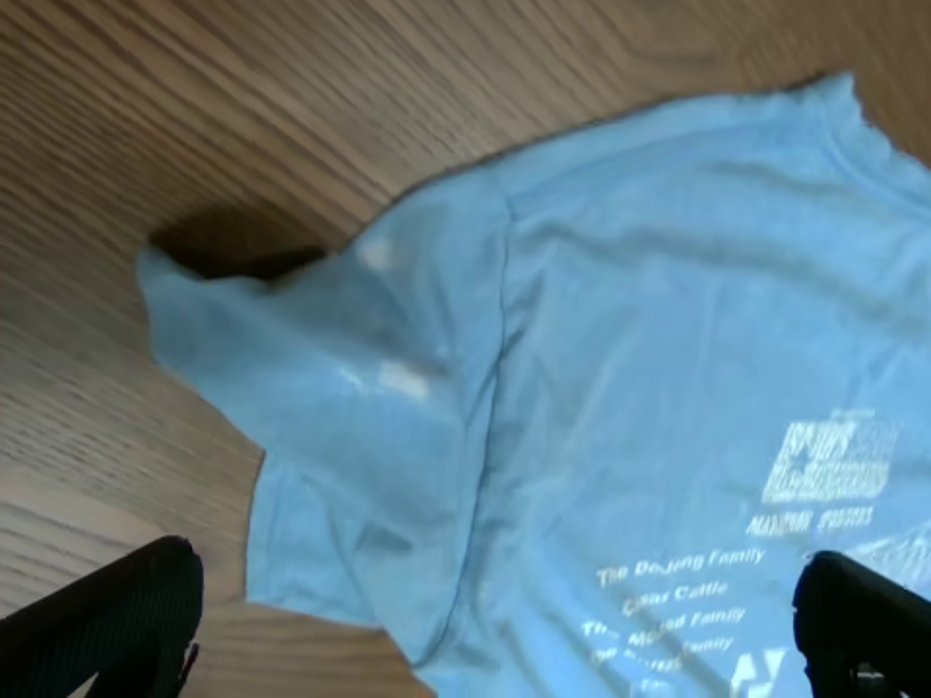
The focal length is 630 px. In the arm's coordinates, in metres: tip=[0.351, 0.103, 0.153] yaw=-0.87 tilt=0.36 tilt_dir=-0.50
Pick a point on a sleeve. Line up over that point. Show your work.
Sleeve: at (338, 357)
Spot straight below the gripper: (362, 312)
Gap right in the image ~ -0.010 m
Gap up in the image ~ -0.016 m
Image right, in the arm's axes = (cos(yaw), sin(yaw)) = (cos(-0.87), sin(-0.87)) = (0.645, -0.764)
Image up, in the arm's axes = (-sin(yaw), cos(yaw)) = (0.764, 0.645)
Move = gap right * image right + gap up * image up = -0.010 * (0.645, -0.764) + (-0.016) * (0.764, 0.645) = (-0.019, -0.003) m
Goal = tip + move = (0.351, 0.103) + (-0.019, -0.003) = (0.332, 0.100) m
Distance to move = sqrt((-0.019)**2 + (-0.003)**2) = 0.019 m
Already lined up (within 0.02 m)? 0.019 < 0.02, so yes
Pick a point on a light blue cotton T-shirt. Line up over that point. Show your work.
Light blue cotton T-shirt: at (701, 349)
Spot straight below the gripper: (362, 312)
Gap right in the image ~ 0.158 m
Gap up in the image ~ -0.033 m
Image right, in the arm's axes = (cos(yaw), sin(yaw)) = (cos(-0.87), sin(-0.87)) = (0.645, -0.764)
Image up, in the arm's axes = (-sin(yaw), cos(yaw)) = (0.764, 0.645)
Move = gap right * image right + gap up * image up = 0.158 * (0.645, -0.764) + (-0.033) * (0.764, 0.645) = (0.077, -0.142) m
Goal = tip + move = (0.351, 0.103) + (0.077, -0.142) = (0.428, -0.039) m
Distance to move = sqrt(0.077**2 + (-0.142)**2) = 0.162 m
Already lined up (within 0.02 m)? 0.162 >= 0.02, so no
